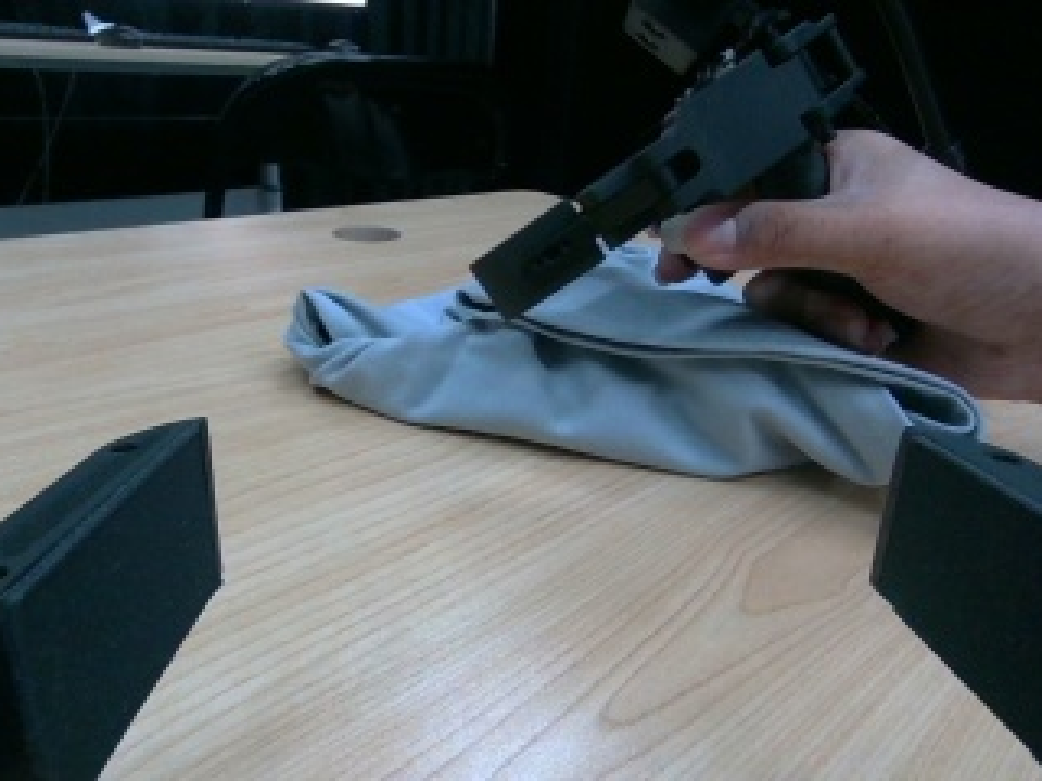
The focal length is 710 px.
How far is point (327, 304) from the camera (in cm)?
28.4
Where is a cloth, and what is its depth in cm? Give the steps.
Pixel: (643, 375)
Edge pixels: (302, 293), (978, 418)
Size in pixels = √((978 − 302)² + (418 − 293)²) = 687 px
Real size ≈ 24.0 cm
Distance = focal length × real size / size in pixels = 710 × 24.0 / 687 = 24.8 cm
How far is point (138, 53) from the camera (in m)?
1.21
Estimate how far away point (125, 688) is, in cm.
7.3
